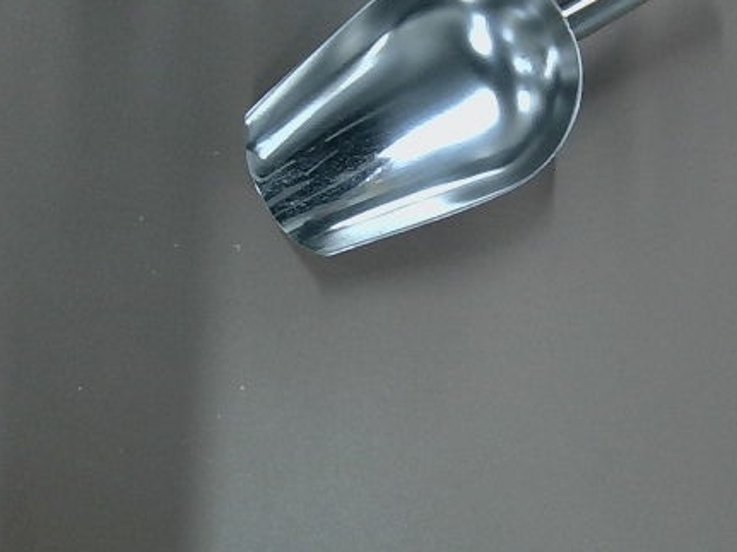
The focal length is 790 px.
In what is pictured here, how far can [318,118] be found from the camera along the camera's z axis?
33.7cm

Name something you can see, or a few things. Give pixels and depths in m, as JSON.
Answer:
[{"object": "metal scoop", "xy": [421, 103], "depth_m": 0.329}]

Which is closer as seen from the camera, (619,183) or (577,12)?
(577,12)

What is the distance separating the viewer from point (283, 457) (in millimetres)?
360

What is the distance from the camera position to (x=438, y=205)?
1.116 feet

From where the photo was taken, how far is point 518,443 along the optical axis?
1.189 feet

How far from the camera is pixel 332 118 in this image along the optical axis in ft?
1.103

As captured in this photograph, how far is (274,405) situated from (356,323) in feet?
0.171

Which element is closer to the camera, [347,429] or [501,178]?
[501,178]

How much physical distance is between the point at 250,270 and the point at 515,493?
0.159 m

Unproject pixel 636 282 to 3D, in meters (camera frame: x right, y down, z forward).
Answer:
(0.126, 0.003, 0.363)

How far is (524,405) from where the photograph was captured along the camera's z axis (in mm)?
362

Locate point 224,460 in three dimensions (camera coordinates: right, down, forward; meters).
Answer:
(-0.064, 0.083, 0.360)

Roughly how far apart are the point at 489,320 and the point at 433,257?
39 millimetres

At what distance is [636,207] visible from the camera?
1.189 ft

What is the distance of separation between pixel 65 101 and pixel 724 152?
11.83 inches

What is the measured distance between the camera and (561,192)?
0.362 metres
